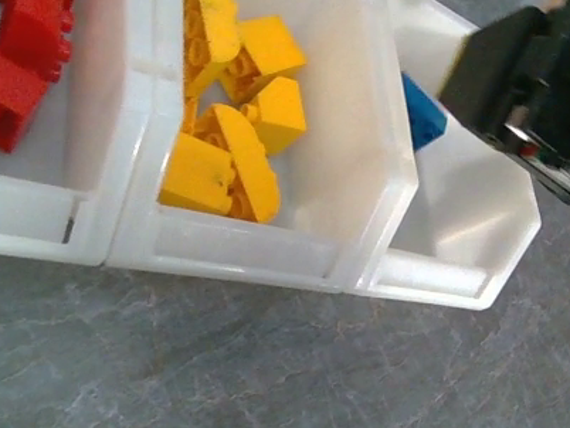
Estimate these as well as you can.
Query: which of the spot at <557, 143> and the spot at <254, 182> does the camera see from farther away
Result: The spot at <254, 182>
Query: Looking at this photo, is the spot at <162, 360> or the spot at <479, 381> farther from where the picture was taken?
Result: The spot at <479, 381>
Query: Find the distance between the spot at <44, 374> and the camera. Answer in cm.
Result: 22.1 centimetres
Query: What distance is there between the spot at <254, 182> and the spot at <312, 47>? Answer in cm.
Result: 10.6 centimetres
Query: Estimate the camera's range to the spot at <454, 299>. Answer in cm.
Result: 33.0 centimetres
Query: From this vantage point, how far off is the spot at <312, 47>? Answer in cm.
Result: 33.3 centimetres
